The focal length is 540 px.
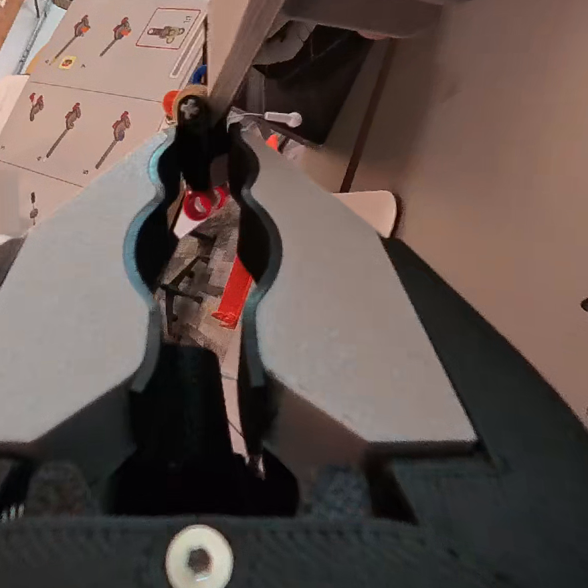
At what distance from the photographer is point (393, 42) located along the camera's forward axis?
0.516 meters

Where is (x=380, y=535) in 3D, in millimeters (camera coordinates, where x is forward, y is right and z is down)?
(59, 7, 22)

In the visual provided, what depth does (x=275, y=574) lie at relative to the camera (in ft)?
0.180

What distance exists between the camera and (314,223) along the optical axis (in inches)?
3.92

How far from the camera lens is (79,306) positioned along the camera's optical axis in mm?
79

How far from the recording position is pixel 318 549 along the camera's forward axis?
0.057 meters

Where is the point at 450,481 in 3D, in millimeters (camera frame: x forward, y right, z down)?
(68, 16, 19)

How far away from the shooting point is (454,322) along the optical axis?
0.086 metres

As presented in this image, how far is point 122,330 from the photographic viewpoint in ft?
0.251

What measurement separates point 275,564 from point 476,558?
0.061ft

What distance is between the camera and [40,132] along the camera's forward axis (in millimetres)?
429

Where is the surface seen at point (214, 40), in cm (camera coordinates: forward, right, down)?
(12.0, -2.0, -6.2)

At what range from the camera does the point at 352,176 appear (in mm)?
500
